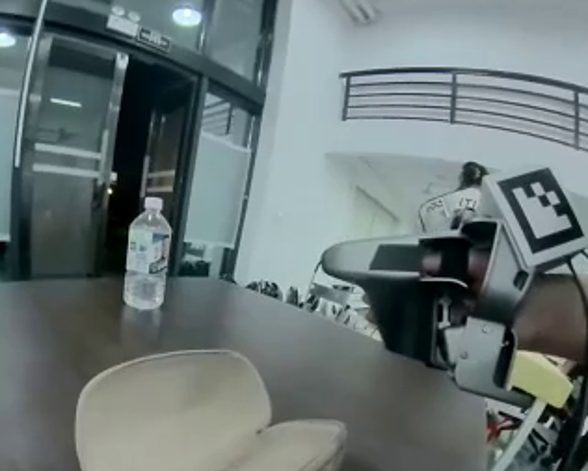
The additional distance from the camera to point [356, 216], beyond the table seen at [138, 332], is 483 cm.
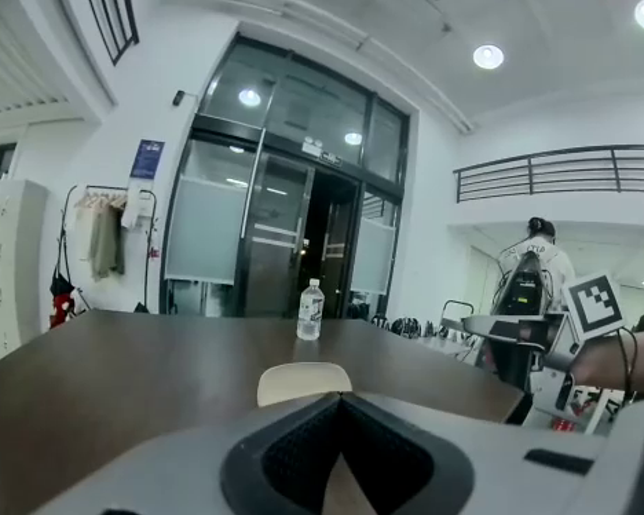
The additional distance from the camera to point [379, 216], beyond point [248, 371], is 320 cm.
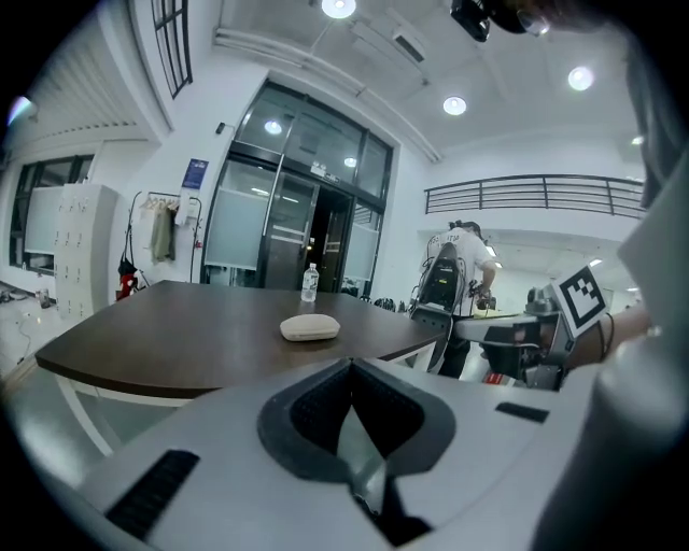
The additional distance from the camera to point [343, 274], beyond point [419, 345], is 298 cm.
